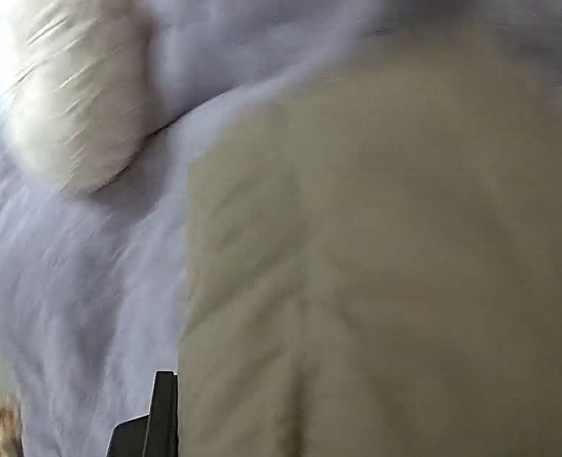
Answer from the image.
distance from camera to the point at (101, 396) (m)? Use a full sentence. The z-distance from the camera to the point at (101, 396) is 0.571 metres.
Estimate the distance between the camera and the point at (196, 101). Report lengths in m. Use a full sentence. The distance from the camera to the point at (196, 101) comes out to 0.370 metres.
Estimate the camera's range to the point at (447, 363). Report lengths in m. Use a full sentence. Measured from the camera, the point at (447, 363) is 0.071 metres away.
Range to the point at (209, 109) (m)? Use a full sentence. In camera coordinates, the point at (209, 109) has a depth of 0.342 metres.
Say which is more distant from the camera: the point at (8, 46) or the point at (91, 4). Use a full sentence. Of the point at (8, 46) and the point at (91, 4), the one sitting further away is the point at (8, 46).
The point at (75, 80) — depth (m)? Use a full sentence. The point at (75, 80) lies at roughly 0.379 metres from the camera.
What's the spatial distance between the point at (447, 363) and the point at (75, 80) (m)? Use a full sentence. The distance of the point at (447, 363) from the point at (75, 80) is about 0.417 metres.
how far apart the point at (8, 46) and the point at (196, 101)
Report lengths in m. Use a full sentence. The straight-line distance between the point at (8, 46) and the point at (196, 101) is 0.321 metres.
